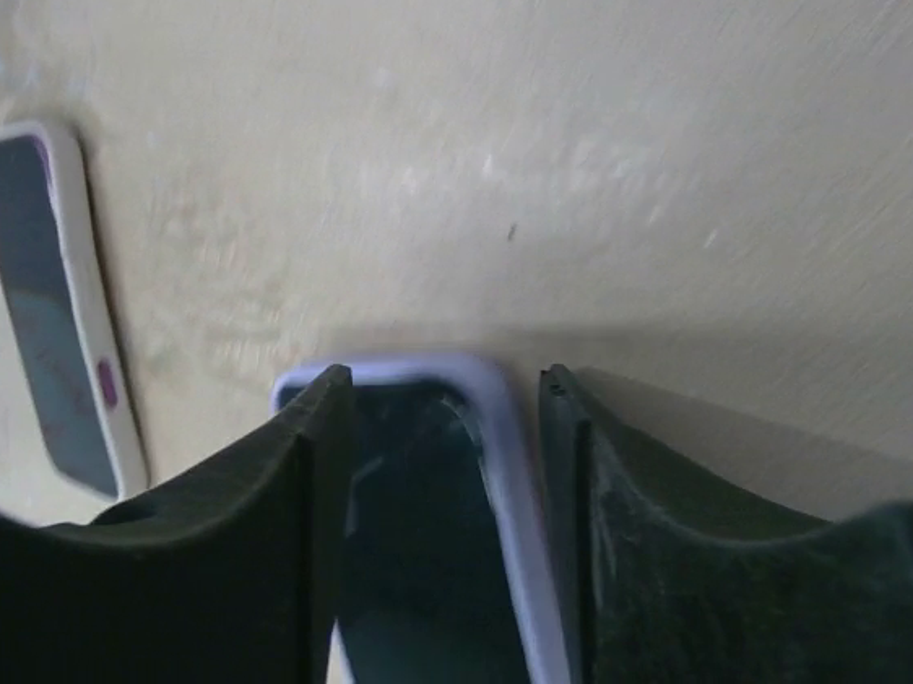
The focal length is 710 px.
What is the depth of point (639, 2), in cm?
12.4
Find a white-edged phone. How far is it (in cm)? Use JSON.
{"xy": [25, 155], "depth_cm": 25.3}
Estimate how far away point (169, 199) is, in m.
0.228
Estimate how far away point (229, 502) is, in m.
0.077
